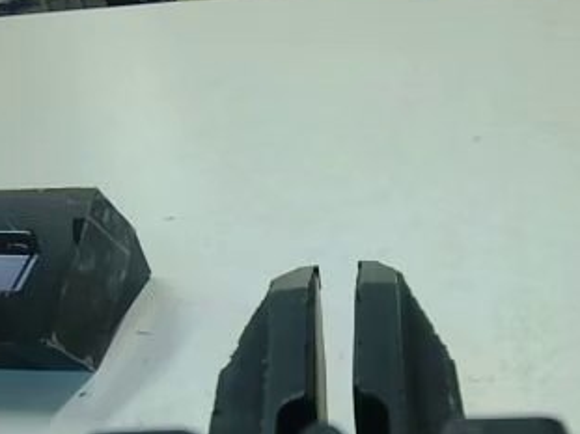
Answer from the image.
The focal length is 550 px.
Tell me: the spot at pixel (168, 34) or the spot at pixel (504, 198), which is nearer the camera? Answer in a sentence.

That's the spot at pixel (504, 198).

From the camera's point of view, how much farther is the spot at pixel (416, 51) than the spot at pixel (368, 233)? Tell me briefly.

Something like 19.3 cm.

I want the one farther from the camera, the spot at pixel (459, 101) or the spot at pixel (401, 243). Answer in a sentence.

The spot at pixel (459, 101) lies farther out.

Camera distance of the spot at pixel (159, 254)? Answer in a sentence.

It's roughly 22.8 cm from the lens.

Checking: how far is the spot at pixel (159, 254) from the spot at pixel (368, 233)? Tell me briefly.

~8.4 cm

